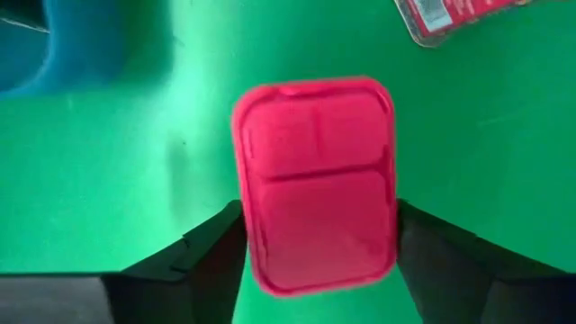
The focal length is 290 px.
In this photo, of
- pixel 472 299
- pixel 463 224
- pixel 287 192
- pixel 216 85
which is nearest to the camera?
pixel 472 299

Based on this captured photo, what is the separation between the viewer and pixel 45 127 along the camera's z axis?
0.471ft

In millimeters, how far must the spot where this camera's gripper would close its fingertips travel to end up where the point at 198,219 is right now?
84

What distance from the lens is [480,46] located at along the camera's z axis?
0.547 ft

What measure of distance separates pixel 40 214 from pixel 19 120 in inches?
1.94

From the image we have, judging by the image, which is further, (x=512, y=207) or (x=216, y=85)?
(x=512, y=207)

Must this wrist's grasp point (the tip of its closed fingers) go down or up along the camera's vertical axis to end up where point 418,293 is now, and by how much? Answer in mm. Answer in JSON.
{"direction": "down", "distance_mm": 19}

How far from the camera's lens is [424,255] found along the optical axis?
0.081 meters

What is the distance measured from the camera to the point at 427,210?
18.4 cm

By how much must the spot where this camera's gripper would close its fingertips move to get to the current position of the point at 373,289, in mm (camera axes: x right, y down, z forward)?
(44, 63, 81)

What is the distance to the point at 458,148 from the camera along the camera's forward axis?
178 mm

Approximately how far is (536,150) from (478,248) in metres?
0.169

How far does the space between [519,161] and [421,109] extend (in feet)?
0.261

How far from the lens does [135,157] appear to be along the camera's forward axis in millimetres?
153

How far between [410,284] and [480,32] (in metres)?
0.154

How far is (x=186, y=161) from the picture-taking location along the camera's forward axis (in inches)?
6.19

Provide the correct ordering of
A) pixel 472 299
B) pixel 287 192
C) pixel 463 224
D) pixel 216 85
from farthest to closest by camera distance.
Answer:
1. pixel 463 224
2. pixel 216 85
3. pixel 287 192
4. pixel 472 299

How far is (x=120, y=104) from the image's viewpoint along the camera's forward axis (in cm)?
14.7

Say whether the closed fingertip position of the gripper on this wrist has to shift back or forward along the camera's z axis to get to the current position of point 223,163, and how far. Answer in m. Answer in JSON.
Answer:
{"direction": "forward", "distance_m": 0.051}

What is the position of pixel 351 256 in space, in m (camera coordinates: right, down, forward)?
(0.019, 0.029, 0.091)

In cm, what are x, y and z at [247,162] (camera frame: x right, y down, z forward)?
(-1.2, -0.1, 8.3)

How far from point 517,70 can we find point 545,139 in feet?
0.165

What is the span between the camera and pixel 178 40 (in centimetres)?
14.5

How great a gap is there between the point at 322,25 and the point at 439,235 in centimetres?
12.2

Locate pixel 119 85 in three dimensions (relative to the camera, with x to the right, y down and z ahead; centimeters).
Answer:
(-8.6, -4.0, 14.5)

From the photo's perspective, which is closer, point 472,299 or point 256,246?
point 472,299

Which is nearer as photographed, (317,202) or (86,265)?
(317,202)
